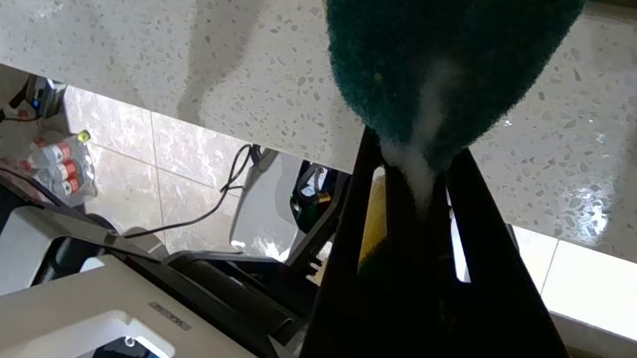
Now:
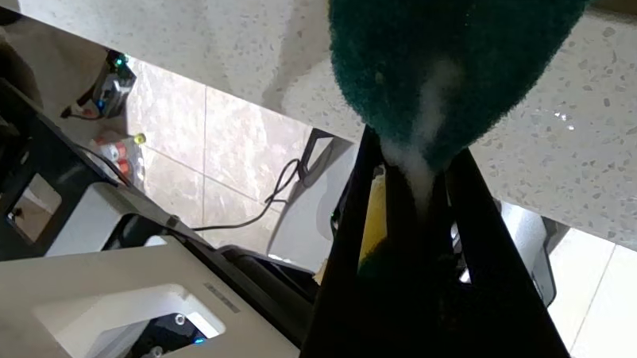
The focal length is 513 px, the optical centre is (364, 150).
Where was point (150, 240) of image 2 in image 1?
[86, 264]
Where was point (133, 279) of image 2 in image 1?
[66, 314]
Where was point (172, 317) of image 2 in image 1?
[121, 340]
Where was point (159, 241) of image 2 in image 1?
[96, 263]
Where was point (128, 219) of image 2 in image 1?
[59, 243]
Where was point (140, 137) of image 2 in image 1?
[84, 134]
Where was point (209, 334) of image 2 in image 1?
[161, 356]
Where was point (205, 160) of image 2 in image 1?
[156, 152]
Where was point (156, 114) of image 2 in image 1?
[97, 109]
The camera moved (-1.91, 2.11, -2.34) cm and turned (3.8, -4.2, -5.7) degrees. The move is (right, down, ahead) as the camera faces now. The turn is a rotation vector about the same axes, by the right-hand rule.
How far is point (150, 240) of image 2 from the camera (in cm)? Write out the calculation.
Match in image 1: (86, 264)
Lens distortion: small
With the camera's turn undone = (86, 264) rotated by (-3.8, 4.2, 5.7) degrees = (118, 269)
Disparity in x = 118 - 150 = -32 px
Pixels from centre = 118 - 364 = -246 px
Depth = (focal length * move right - pixels from centre * move ahead) / disparity = (513 * (-1.91) - (-246) * (-2.34)) / (-32) = (-979.83 - 575.64) / (-32) = -1555.47 / (-32) = 48.6 cm
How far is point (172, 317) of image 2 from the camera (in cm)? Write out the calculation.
Match in image 1: (121, 340)
Lens distortion: small
With the camera's turn undone = (121, 340) rotated by (-3.8, 4.2, 5.7) degrees = (141, 349)
Disparity in y = 349 - 317 = 32 px
Pixels from centre = 349 - 150 = 199 px
Depth = (focal length * move down - pixels from centre * move ahead) / disparity = (513 * 2.11 - 199 * (-2.34)) / 32 = (1082.43 - (-465.66)) / 32 = 1548.09 / 32 = 48.4 cm
